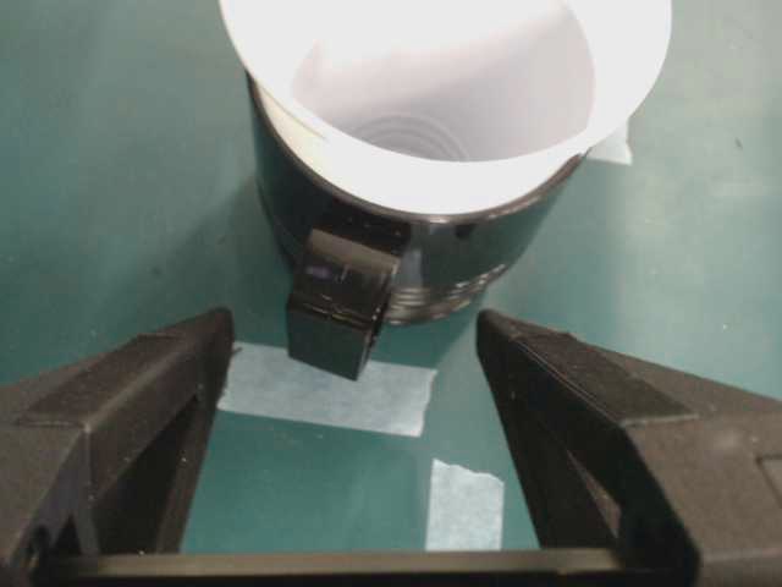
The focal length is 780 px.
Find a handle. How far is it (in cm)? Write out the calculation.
Location: (351, 259)
Edge pixels: (297, 275), (386, 304)
Apparent size = √((386 - 297)² + (304 - 275)²) = 94 px
True size ≈ 1.6 cm
Distance from the camera = focal length · true size / apparent size = 780 · 1.6 / 94 = 13.3 cm
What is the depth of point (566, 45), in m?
0.16
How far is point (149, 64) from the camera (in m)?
0.22
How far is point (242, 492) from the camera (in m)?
0.18
